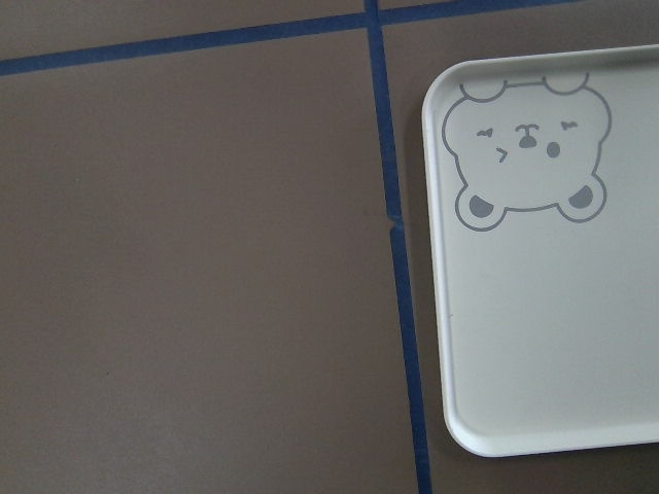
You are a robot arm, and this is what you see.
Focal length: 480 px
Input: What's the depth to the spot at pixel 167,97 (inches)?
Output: 12.8 in.
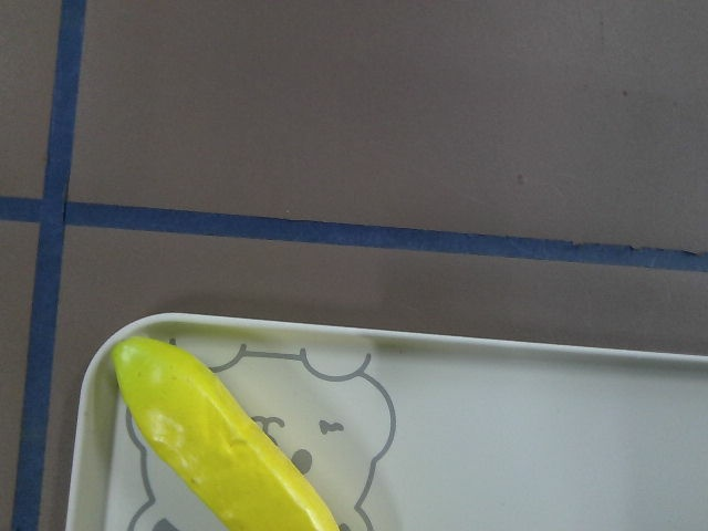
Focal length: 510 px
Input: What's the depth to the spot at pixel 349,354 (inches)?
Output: 8.9 in.
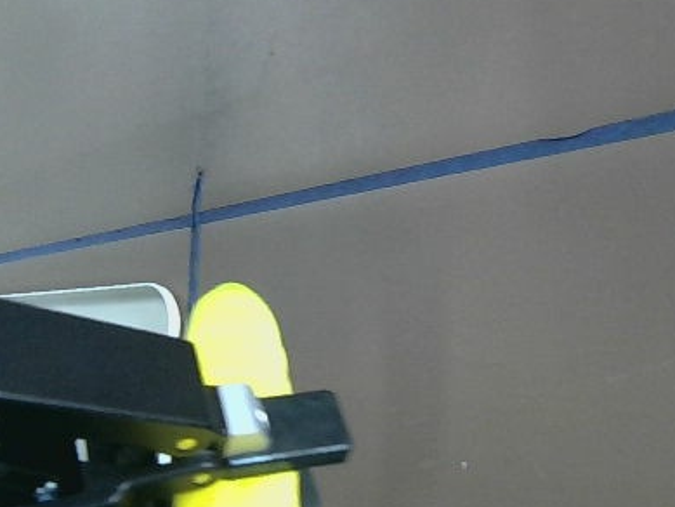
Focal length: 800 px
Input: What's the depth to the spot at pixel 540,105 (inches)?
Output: 16.9 in.
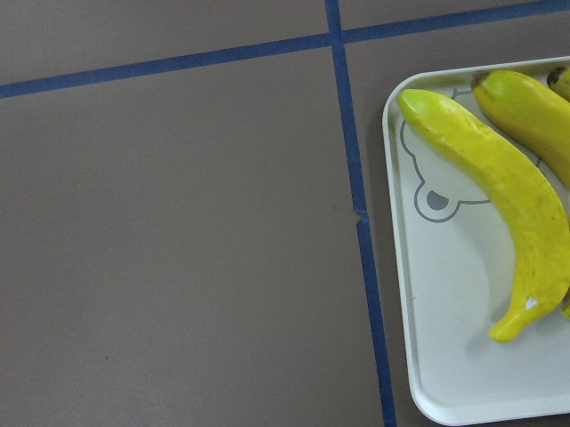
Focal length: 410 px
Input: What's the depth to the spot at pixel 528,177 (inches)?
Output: 11.2 in.
